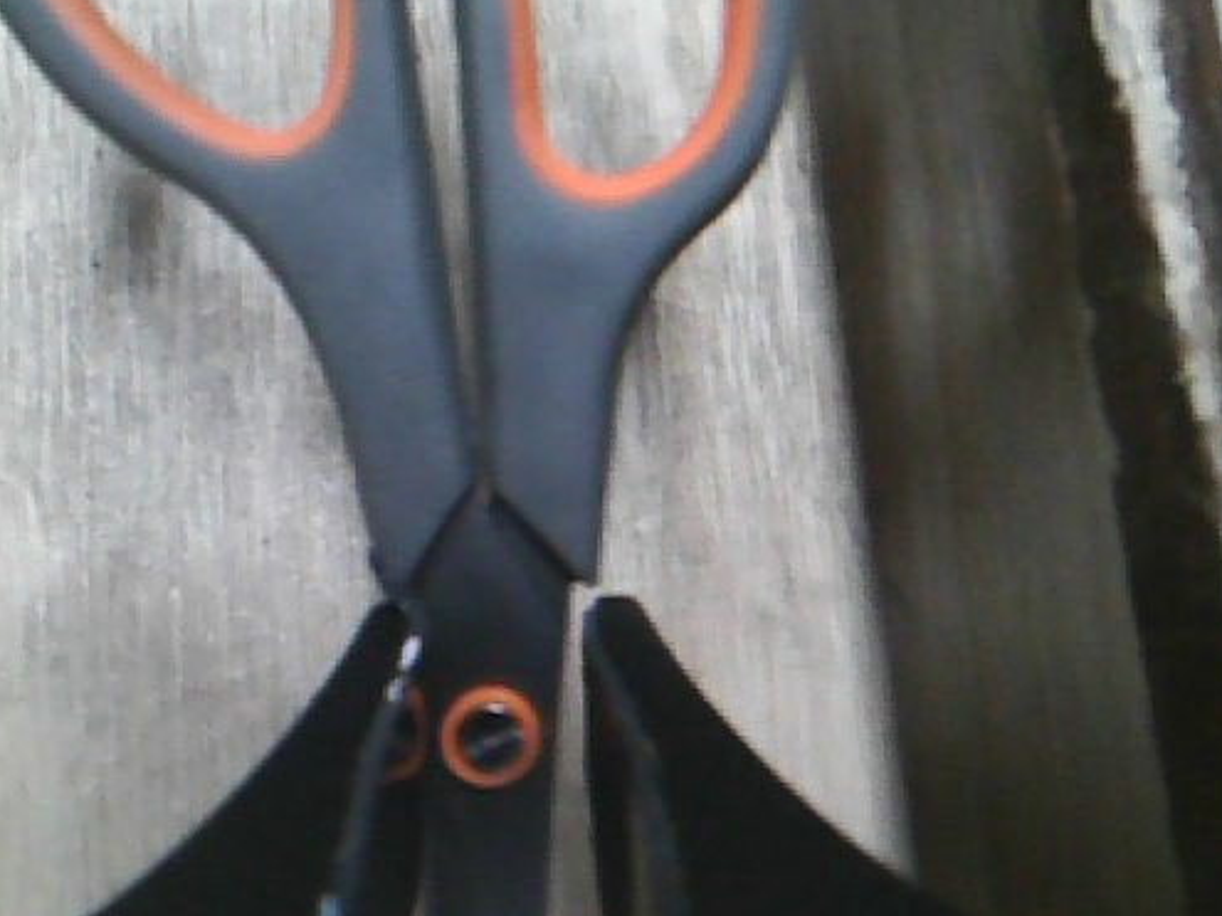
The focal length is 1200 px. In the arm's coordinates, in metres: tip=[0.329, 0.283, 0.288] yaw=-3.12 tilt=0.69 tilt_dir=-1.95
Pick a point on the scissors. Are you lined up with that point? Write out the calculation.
Scissors: pixel (408, 786)
Spot straight below the gripper: (520, 687)
Gap right in the picture ≈ -0.011 m
Gap up in the picture ≈ -0.009 m
Picture right, in the arm's axes = (cos(yaw), sin(yaw)) = (cos(-3.12), sin(-3.12)) = (-1.000, -0.022)
Picture up, in the arm's axes = (-sin(yaw), cos(yaw)) = (0.022, -1.000)
Move = gap right × picture right + gap up × picture up = -0.011 × (-1.000, -0.022) + (-0.009) × (0.022, -1.000) = (0.011, 0.009) m
Target = tip + move = (0.329, 0.283) + (0.011, 0.009) = (0.340, 0.292) m
Distance to move = √(0.011² + 0.009²) = 0.014 m
Lined up (within 0.02 m)? 0.014 < 0.02, so yes
